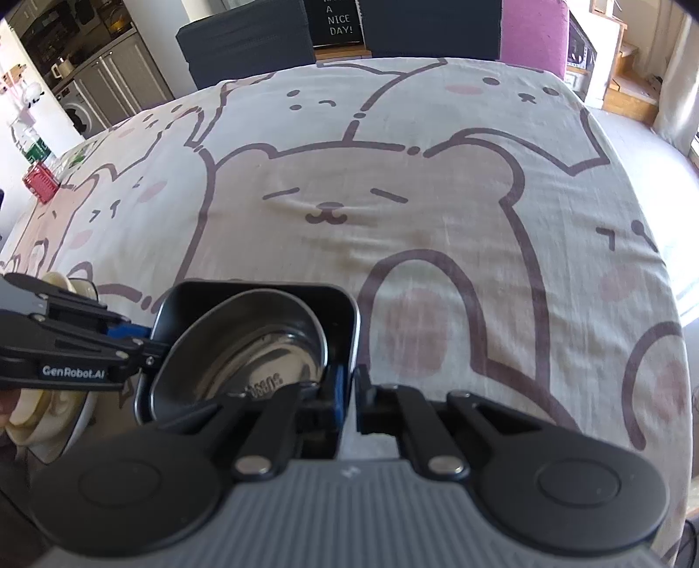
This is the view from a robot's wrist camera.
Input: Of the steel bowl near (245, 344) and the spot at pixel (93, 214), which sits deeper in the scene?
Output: spot at pixel (93, 214)
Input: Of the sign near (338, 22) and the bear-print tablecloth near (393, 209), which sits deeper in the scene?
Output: sign
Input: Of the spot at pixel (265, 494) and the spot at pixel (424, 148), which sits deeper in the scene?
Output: spot at pixel (424, 148)
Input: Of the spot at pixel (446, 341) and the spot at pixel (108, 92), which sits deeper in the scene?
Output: spot at pixel (108, 92)
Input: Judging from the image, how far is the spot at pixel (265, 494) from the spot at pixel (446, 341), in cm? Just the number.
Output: 17.6
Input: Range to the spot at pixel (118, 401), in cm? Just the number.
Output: 22.5
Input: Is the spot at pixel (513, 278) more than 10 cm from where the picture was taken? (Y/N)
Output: Y
